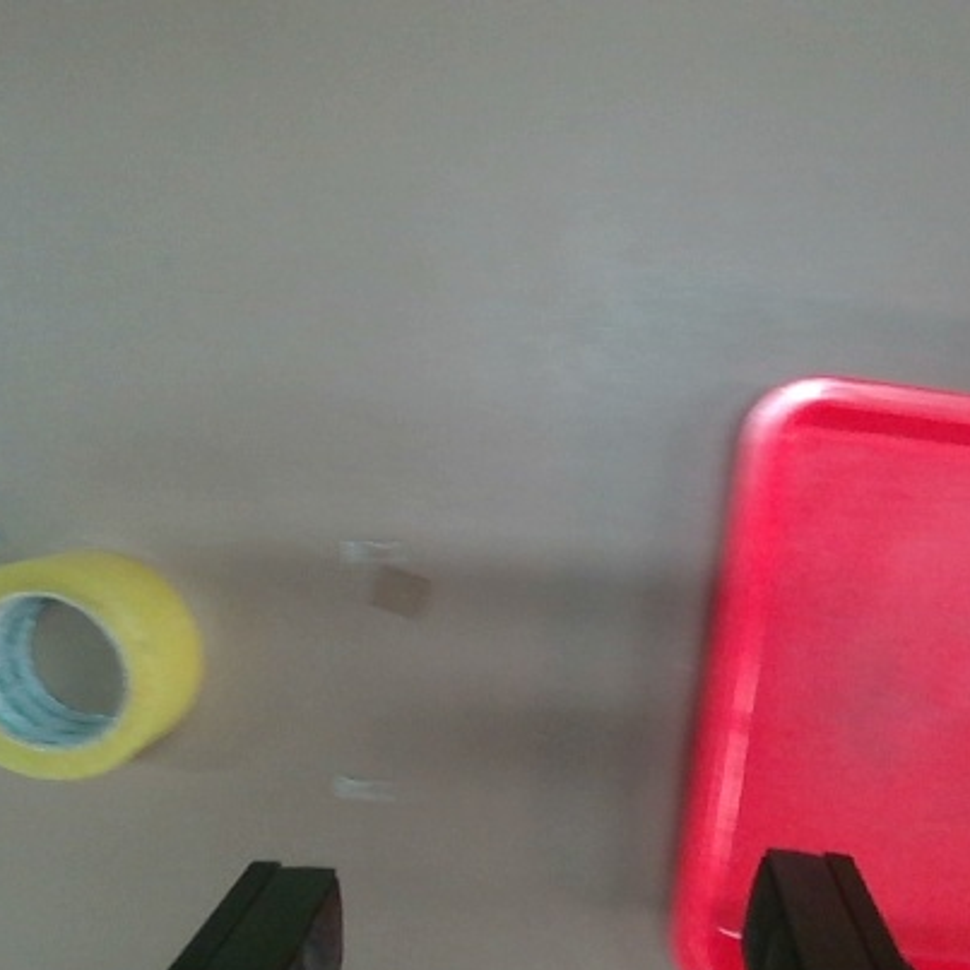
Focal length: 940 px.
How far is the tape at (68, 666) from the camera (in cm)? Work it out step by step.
Physical size ≈ 11.0 cm
Endpoints: (46, 556), (90, 776)
Size in pixels = √((90 − 46)² + (776 − 556)²) = 224 px
Depth = focal length × physical size ÷ size in pixels = 940 × 11.0 ÷ 224 = 46.2 cm
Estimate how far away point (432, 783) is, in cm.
50.8
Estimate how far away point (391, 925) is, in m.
0.52
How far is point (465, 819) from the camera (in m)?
0.51
